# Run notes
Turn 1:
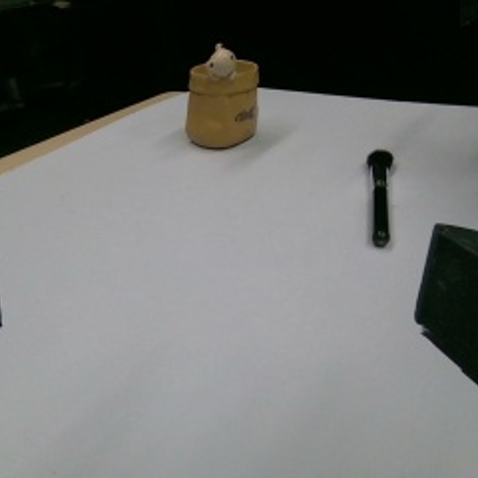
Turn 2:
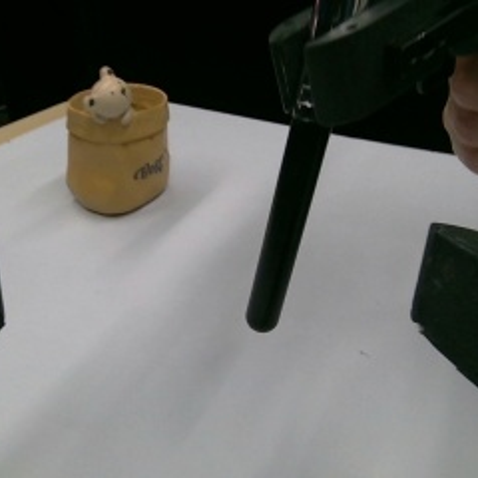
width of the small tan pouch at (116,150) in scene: 74 mm
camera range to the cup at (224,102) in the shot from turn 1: 452 mm
